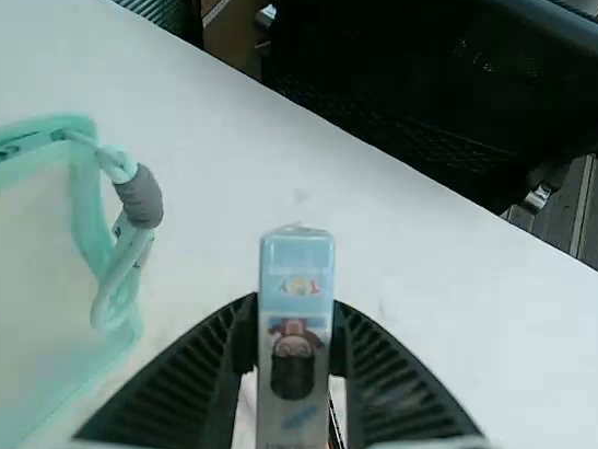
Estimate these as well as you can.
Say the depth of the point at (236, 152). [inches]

The depth is 19.0 in.

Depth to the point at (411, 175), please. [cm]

Depth: 51.5 cm.

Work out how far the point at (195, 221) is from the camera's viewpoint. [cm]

Maybe 43.4 cm.

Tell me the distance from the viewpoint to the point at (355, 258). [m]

0.451 m.

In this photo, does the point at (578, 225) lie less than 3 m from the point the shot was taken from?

Yes

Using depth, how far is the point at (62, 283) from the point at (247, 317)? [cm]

Around 30.5 cm, point to point.

